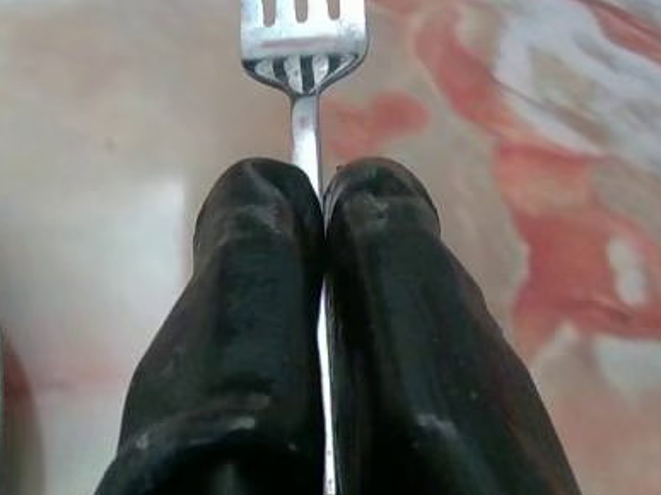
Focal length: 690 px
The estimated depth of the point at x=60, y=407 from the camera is 14cm.
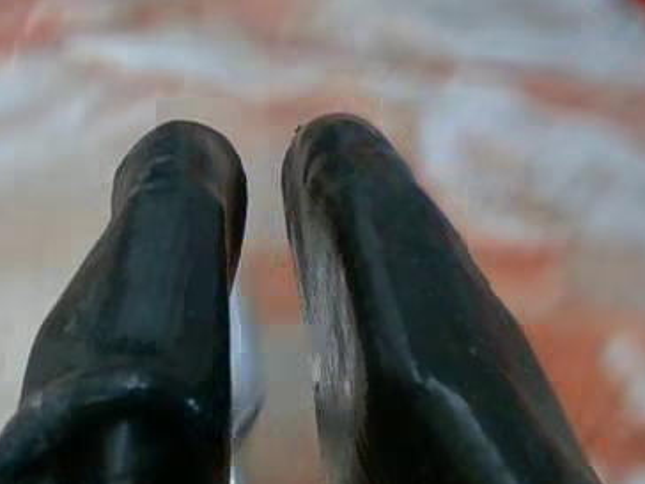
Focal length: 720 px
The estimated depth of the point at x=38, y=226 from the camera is 19cm.
